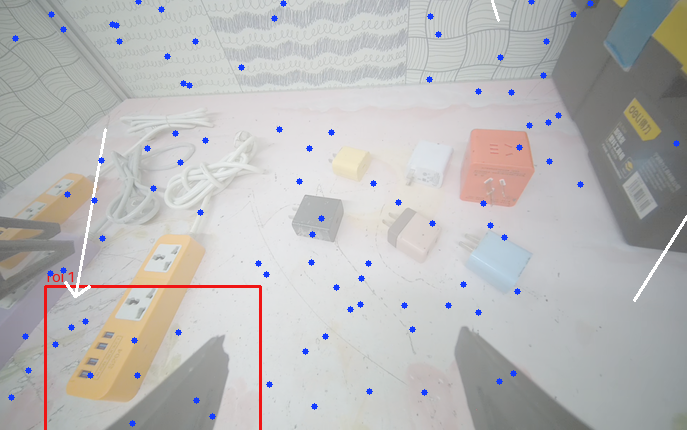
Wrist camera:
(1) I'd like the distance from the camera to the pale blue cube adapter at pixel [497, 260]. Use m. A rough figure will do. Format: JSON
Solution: {"value_m": 0.23}
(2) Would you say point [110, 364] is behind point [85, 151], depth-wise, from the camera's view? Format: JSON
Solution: {"value": false}
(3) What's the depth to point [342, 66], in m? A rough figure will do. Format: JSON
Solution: {"value_m": 0.52}
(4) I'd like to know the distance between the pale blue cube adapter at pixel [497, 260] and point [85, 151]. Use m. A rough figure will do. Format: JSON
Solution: {"value_m": 0.80}
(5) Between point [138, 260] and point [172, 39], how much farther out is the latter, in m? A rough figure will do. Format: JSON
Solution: {"value_m": 0.22}
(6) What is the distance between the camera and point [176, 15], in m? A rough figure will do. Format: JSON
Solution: {"value_m": 0.52}
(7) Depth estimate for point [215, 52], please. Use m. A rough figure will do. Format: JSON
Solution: {"value_m": 0.56}
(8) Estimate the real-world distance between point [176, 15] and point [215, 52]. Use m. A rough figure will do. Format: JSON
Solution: {"value_m": 0.09}
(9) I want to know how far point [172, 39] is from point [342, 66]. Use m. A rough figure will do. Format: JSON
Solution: {"value_m": 0.40}
